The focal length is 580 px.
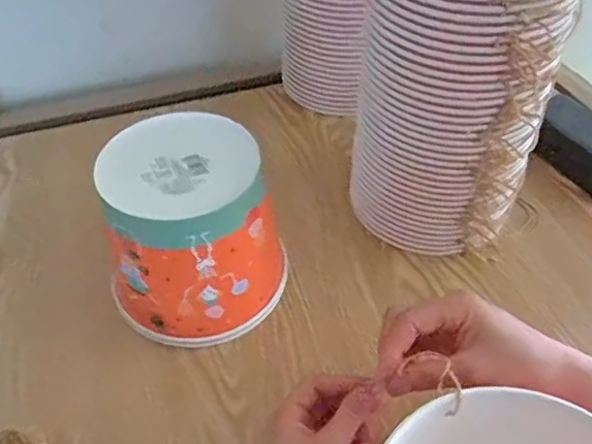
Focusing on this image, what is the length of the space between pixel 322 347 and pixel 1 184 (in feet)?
1.35

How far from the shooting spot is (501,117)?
455mm

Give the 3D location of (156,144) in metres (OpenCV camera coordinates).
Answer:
(-0.116, -0.065, 0.483)

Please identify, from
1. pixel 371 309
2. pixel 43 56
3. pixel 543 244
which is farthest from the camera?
pixel 43 56

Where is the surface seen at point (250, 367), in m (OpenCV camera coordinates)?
(-0.039, 0.125, 0.501)

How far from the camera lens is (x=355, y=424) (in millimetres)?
402

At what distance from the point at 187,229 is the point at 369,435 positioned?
193 mm

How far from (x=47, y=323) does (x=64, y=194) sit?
0.17 metres

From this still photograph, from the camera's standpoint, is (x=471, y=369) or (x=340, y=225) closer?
(x=471, y=369)

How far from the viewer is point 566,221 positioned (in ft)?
2.01

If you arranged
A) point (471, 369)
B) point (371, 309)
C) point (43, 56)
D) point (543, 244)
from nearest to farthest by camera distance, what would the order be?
point (471, 369), point (371, 309), point (543, 244), point (43, 56)

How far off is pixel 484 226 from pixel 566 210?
0.14 metres

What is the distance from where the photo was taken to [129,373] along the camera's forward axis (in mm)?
498

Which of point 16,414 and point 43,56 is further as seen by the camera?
point 43,56

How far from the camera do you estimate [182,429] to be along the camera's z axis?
0.46 meters

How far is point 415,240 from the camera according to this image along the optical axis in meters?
0.58

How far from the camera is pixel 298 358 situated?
1.660ft

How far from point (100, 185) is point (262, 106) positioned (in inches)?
13.51

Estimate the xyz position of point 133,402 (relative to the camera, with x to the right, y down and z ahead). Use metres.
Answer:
(-0.133, 0.148, 0.479)

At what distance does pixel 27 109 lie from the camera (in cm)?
77.8

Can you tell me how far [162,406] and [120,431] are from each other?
0.121 feet

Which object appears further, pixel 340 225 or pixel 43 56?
pixel 43 56

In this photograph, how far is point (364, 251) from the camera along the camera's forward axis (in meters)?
0.59
